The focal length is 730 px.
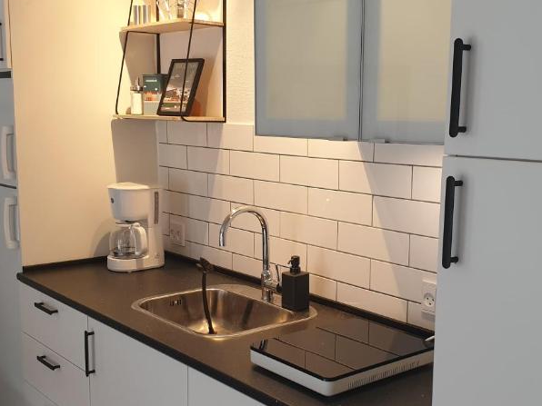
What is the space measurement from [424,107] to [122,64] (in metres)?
1.73

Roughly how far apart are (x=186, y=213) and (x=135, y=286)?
48cm

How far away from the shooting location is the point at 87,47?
2889 millimetres

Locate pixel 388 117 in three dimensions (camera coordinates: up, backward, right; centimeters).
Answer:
(19, -165, 27)

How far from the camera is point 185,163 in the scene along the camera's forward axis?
295cm

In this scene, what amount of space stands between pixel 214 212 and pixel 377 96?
1.27 meters

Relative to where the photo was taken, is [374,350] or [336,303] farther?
[336,303]

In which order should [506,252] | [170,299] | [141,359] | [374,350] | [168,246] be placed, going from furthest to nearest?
1. [168,246]
2. [170,299]
3. [141,359]
4. [374,350]
5. [506,252]

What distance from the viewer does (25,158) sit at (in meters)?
2.80

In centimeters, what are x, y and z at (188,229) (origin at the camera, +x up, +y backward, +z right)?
(-11, -297, -33)

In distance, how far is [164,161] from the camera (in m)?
3.09

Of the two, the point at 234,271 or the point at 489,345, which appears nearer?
the point at 489,345

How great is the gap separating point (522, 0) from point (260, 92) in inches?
41.0

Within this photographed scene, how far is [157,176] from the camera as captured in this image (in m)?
3.14

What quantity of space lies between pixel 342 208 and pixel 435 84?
77 centimetres

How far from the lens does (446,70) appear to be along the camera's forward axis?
4.91ft

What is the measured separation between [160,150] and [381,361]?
1.72 meters

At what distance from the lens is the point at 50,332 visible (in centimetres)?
261

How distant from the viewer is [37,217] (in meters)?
2.84

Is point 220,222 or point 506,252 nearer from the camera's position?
point 506,252

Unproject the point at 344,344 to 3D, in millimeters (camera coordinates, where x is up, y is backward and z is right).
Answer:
(-353, -1795, 182)

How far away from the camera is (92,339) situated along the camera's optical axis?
2.34 m

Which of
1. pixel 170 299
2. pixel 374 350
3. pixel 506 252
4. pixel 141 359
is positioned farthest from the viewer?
pixel 170 299
